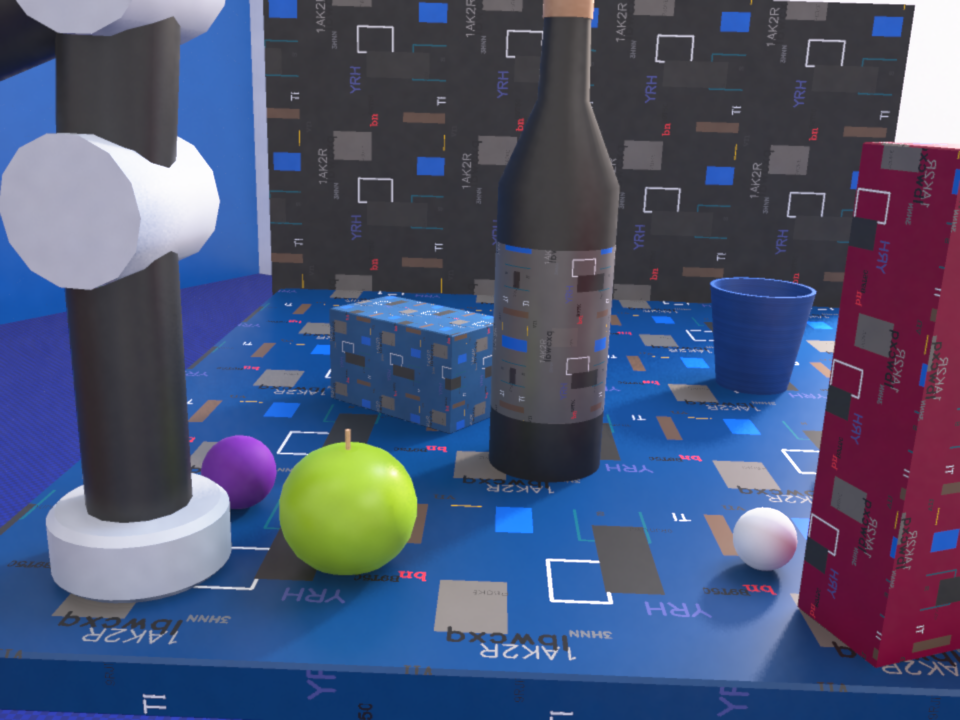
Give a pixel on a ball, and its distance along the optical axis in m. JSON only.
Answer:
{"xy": [765, 539], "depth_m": 0.468}

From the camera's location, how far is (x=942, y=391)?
370 mm

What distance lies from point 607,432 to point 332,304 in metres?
0.485

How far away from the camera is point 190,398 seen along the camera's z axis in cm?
72.6

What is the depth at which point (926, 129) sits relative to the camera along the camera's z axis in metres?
3.161

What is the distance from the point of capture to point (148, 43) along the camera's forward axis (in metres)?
0.385

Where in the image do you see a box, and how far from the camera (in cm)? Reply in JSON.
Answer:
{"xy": [413, 361], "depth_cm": 67.3}

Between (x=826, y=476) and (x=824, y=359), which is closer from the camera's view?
(x=826, y=476)

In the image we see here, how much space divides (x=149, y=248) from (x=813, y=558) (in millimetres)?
337

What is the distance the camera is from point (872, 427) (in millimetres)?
394

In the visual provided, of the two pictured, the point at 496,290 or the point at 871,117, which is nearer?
the point at 496,290

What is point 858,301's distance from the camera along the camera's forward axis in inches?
15.61

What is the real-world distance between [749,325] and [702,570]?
32.8cm

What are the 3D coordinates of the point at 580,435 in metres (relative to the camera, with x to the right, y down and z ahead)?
(0.064, 0.048, 0.585)

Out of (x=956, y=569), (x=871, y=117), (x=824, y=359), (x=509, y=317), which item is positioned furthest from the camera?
(x=871, y=117)

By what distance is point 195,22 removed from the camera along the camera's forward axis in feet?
1.357

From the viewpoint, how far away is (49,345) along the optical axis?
3.444 m

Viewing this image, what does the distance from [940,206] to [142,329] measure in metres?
0.342

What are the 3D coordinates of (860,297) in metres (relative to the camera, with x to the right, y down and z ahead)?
(0.165, -0.027, 0.395)
